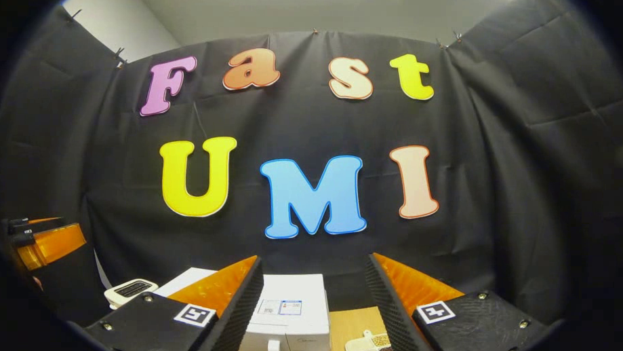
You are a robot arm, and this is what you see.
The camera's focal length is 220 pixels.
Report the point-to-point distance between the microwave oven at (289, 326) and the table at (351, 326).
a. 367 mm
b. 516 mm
a
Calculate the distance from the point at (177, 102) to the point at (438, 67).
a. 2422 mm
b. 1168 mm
b
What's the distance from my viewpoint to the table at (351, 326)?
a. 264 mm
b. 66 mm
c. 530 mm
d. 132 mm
c
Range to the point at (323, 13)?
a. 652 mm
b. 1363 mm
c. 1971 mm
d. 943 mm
b
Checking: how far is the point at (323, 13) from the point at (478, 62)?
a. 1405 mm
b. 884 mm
a
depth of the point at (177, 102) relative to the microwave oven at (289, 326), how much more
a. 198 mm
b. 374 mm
b
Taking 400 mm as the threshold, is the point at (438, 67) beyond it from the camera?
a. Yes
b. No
a
